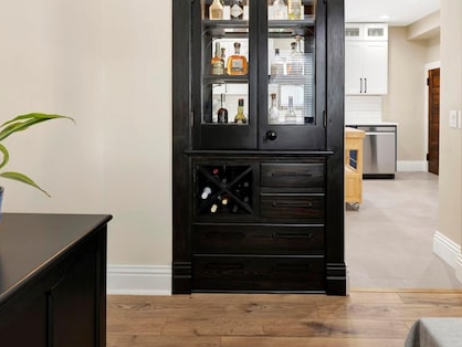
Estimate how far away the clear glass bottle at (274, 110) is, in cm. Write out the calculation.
Opposite edges: (273, 93), (274, 123)
Actual span ≈ 20.5 cm
Span in pixels = √((274 - 273)² + (123 - 93)²) = 30 px
Focal length ≈ 380 px
Distance = focal length × actual span / span in pixels = 380 × 20.5 / 30 = 259.7 cm
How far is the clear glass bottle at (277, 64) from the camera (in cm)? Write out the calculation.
Opposite edges: (276, 48), (276, 76)
Actual span ≈ 19.4 cm
Span in pixels = 76 - 48 = 28 px
Distance = focal length × actual span / span in pixels = 380 × 19.4 / 28 = 263.3 cm
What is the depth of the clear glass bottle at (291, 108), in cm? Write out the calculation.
Opposite edges: (291, 95), (291, 123)
Actual span ≈ 18.8 cm
Span in pixels = 123 - 95 = 28 px
Distance = focal length × actual span / span in pixels = 380 × 18.8 / 28 = 255.1 cm
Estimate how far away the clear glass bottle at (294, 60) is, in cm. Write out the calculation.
Opposite edges: (295, 41), (295, 75)
Actual span ≈ 23.3 cm
Span in pixels = 75 - 41 = 34 px
Distance = focal length × actual span / span in pixels = 380 × 23.3 / 34 = 260.4 cm
